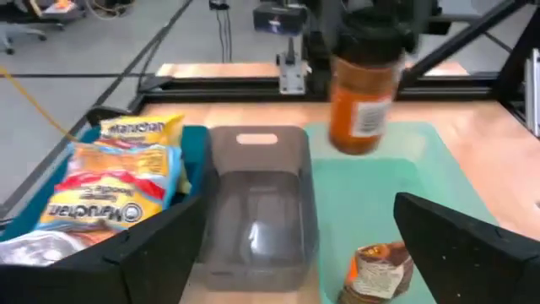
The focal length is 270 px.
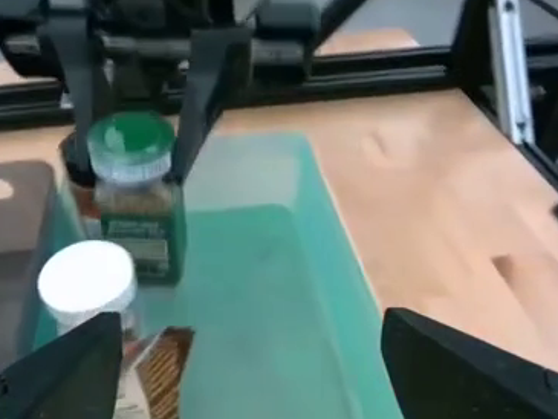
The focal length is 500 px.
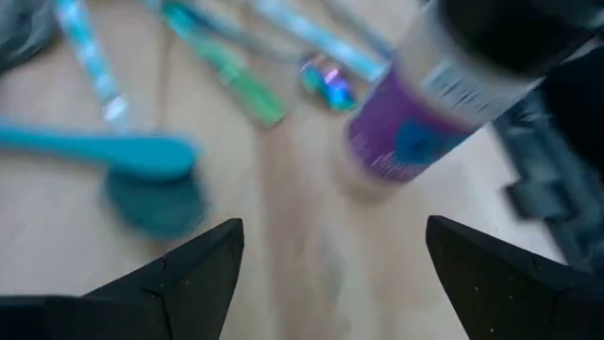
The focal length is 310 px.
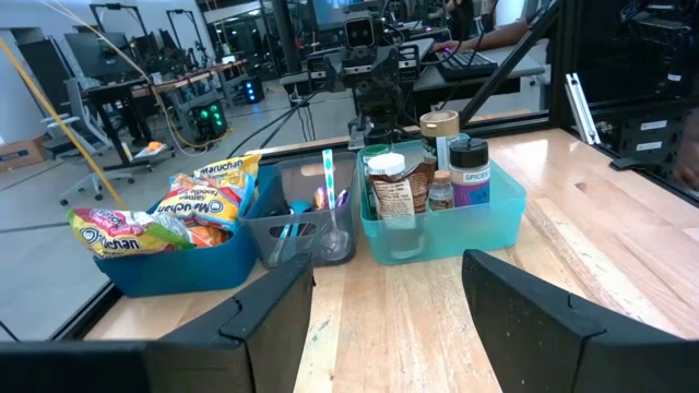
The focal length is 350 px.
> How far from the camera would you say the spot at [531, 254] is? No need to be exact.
About 39 centimeters
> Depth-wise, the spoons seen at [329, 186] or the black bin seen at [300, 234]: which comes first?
The black bin
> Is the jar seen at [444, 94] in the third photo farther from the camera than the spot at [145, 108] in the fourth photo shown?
No
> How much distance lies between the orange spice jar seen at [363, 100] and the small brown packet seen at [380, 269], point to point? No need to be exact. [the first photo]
About 13 centimeters
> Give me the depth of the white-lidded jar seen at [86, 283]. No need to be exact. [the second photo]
About 22 centimeters
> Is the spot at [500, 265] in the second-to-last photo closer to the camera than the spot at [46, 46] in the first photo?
Yes
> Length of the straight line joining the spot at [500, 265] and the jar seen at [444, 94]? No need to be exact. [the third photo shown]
About 5 centimeters
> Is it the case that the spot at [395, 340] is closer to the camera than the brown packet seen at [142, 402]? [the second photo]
Yes
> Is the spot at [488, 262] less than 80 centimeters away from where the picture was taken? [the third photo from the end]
Yes
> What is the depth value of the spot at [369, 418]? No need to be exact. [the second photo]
About 29 centimeters
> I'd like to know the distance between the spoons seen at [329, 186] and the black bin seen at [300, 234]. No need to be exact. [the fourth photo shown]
About 10 centimeters
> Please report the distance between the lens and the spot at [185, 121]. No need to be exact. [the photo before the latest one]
About 16 centimeters
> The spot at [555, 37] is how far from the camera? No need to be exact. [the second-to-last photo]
About 8 centimeters
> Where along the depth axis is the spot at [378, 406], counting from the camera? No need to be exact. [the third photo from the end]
About 29 centimeters
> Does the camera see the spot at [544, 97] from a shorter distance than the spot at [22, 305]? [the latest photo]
Yes
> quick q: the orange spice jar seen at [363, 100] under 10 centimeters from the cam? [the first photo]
No
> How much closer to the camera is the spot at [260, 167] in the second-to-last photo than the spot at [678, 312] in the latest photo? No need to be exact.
14 centimeters
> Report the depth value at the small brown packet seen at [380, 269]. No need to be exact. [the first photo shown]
About 21 centimeters
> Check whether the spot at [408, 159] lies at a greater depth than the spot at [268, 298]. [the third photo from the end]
Yes
